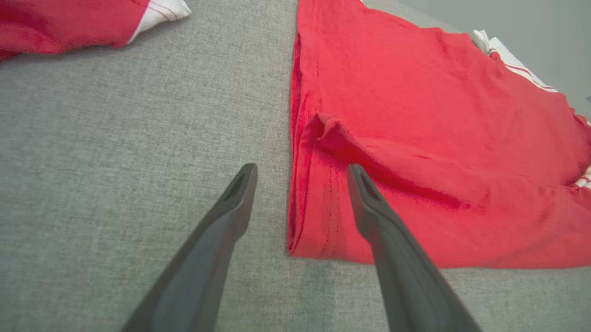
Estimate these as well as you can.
closer to camera (pixel x=247, y=287 vs pixel x=423, y=105): Pixel x=247, y=287
pixel x=265, y=24 vs pixel x=420, y=196 farther: Pixel x=265, y=24
pixel x=226, y=73 distance to camera: 5.6 inches
